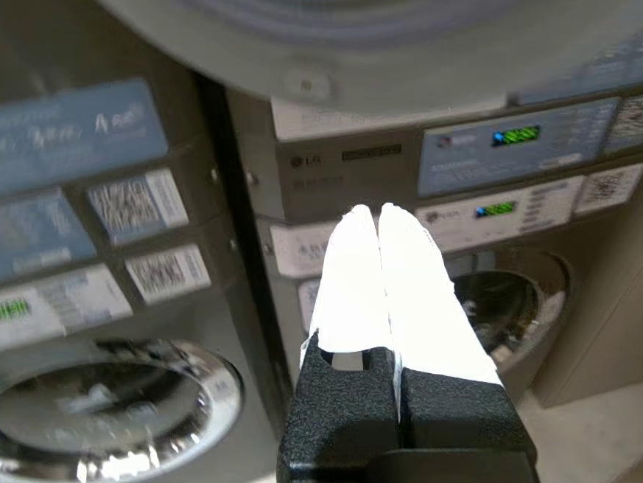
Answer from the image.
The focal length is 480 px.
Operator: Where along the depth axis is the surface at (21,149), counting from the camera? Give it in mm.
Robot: The depth is 503 mm.
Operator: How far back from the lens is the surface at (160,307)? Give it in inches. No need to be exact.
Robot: Roughly 29 in from the viewpoint.
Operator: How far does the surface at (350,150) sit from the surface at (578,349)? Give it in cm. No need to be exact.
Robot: About 99 cm apart.
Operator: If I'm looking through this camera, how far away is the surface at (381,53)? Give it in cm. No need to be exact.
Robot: Its depth is about 32 cm.
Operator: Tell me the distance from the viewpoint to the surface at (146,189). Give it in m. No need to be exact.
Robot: 0.59 m.
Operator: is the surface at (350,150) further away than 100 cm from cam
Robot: No
